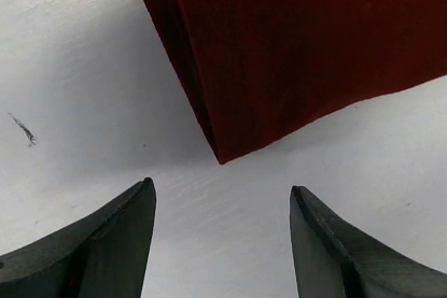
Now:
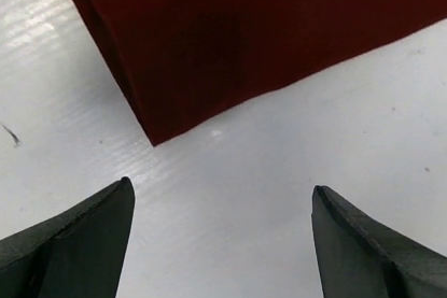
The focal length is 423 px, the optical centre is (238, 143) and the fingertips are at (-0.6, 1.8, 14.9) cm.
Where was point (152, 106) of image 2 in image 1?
[224, 110]
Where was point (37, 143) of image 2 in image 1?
[58, 142]
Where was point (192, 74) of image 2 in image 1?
[284, 69]
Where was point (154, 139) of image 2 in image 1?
[223, 155]
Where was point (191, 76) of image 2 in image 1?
[282, 71]
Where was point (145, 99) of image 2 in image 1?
[219, 102]
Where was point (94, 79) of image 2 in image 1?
[141, 62]
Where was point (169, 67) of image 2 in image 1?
[254, 55]
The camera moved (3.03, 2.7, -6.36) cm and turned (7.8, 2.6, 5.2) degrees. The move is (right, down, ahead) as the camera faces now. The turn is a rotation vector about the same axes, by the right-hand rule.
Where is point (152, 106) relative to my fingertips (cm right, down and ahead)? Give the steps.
Same point in image 1: (224, 110)
Lens distortion: small
Corrected for the turn = (224, 110) rotated by (-7.8, -2.6, -5.2) degrees = (204, 170)
Shift in y = 170 - 106 = 64 px
Pixels from centre = 170 - 143 = 27 px
Depth = (focal length * move down - pixels from centre * move ahead) / shift = (423 * 2.7 - 27 * (-6.36)) / 64 = (1142.1 - (-171.72)) / 64 = 1313.82 / 64 = 20.5 cm
Right of the camera = (x - centre x) * depth / focal length = (152 - 238) * 20.5 / 423 = -4.2 cm
Down from the camera = (y - centre y) * depth / focal length = (106 - 143) * 20.5 / 423 = -1.8 cm
From the fingertips = (right, down, depth) - fingertips = (-4.2, -1.8, 20.5) - (-0.6, 1.8, 14.9) = (-3.6, -3.6, 5.6) cm
If I closed now, would that point be between the fingertips? no
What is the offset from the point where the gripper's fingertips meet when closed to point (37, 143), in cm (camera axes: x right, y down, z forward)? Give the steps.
Same point in image 1: (58, 142)
Lens distortion: small
Corrected for the turn = (58, 142) rotated by (-7.8, -2.6, -5.2) degrees = (36, 218)
Shift in y = 218 - 143 = 75 px
Pixels from centre = 218 - 143 = 75 px
Depth = (focal length * move down - pixels from centre * move ahead) / shift = (423 * 2.7 - 75 * (-6.36)) / 75 = (1142.1 - (-477)) / 75 = 1619.1 / 75 = 21.6 cm
Right of the camera = (x - centre x) * depth / focal length = (37 - 238) * 21.6 / 423 = -10.3 cm
Down from the camera = (y - centre y) * depth / focal length = (143 - 143) * 21.6 / 423 = 0.0 cm
From the fingertips = (right, down, depth) - fingertips = (-10.3, 0.0, 21.6) - (-0.6, 1.8, 14.9) = (-9.7, -1.8, 6.7) cm
If I closed now, would that point be between the fingertips? no
